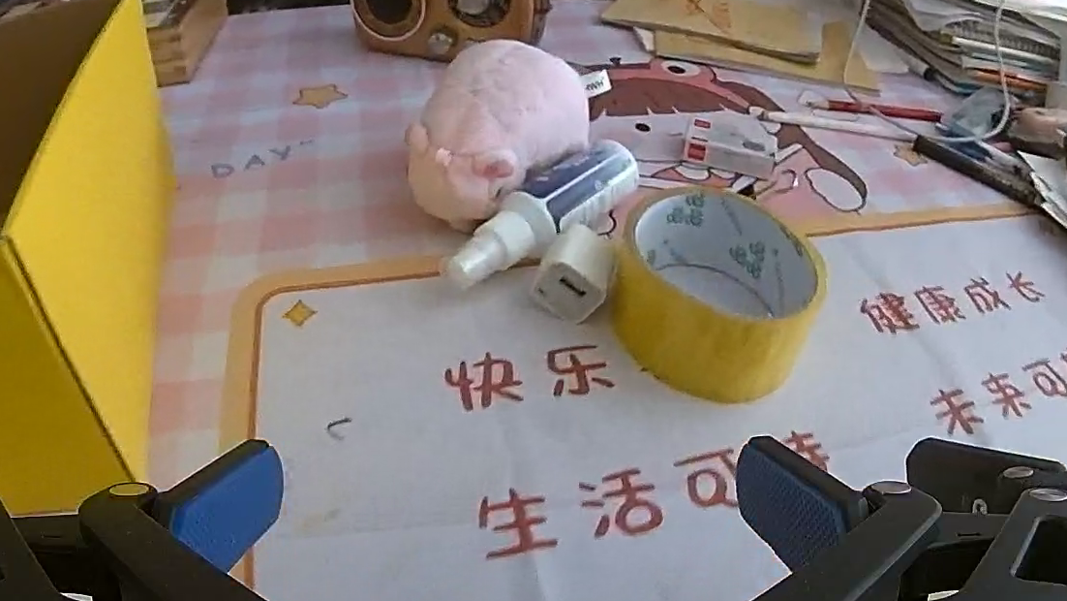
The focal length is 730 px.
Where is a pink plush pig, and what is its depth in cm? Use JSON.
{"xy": [506, 107], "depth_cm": 32.1}
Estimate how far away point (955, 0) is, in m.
0.52
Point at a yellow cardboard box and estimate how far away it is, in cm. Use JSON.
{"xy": [6, 395], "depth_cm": 17.7}
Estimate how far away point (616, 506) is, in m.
0.24
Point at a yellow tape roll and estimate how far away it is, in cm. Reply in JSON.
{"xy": [679, 299], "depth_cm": 26.3}
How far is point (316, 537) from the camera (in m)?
0.22
